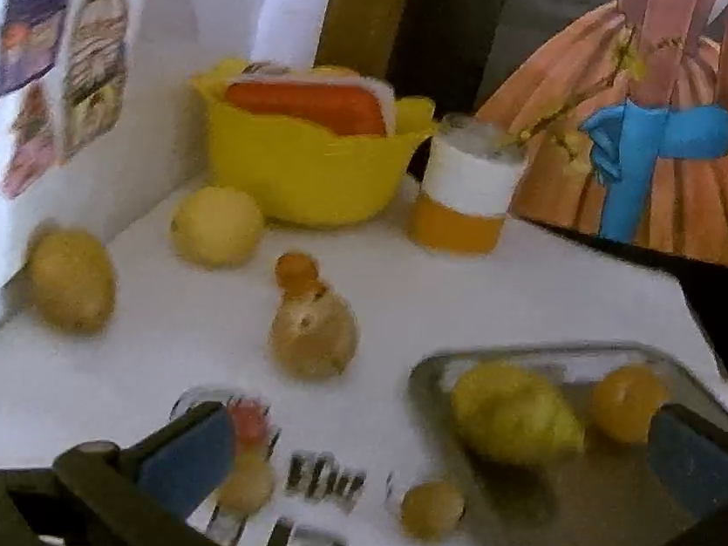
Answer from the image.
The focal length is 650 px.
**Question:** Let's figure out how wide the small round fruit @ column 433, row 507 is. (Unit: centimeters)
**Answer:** 2.8 centimeters.

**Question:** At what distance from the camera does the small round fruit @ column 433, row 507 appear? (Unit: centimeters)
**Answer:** 26.7 centimeters.

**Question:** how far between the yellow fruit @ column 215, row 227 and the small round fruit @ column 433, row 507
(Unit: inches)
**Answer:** 9.6 inches.

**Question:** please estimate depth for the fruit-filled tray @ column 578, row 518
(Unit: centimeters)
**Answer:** 30.3 centimeters.

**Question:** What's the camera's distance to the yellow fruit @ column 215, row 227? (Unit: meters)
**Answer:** 0.414 meters.

